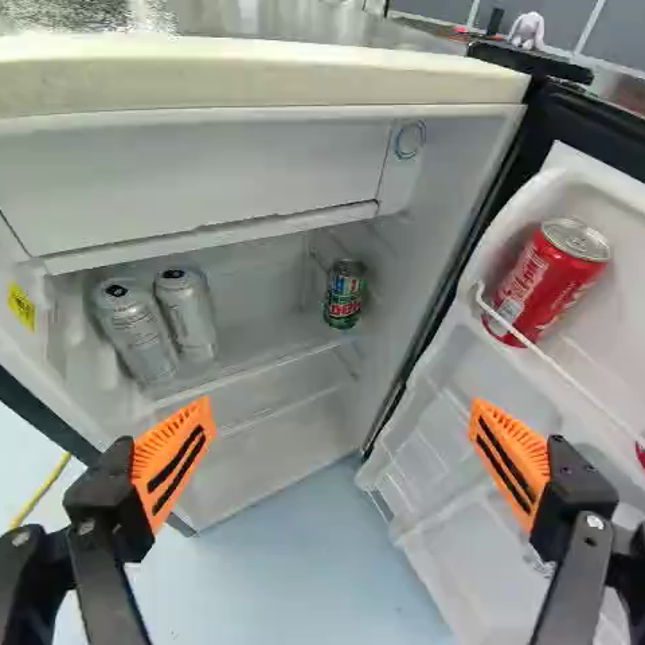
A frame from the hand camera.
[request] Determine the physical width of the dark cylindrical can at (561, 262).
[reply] 5.5 centimeters
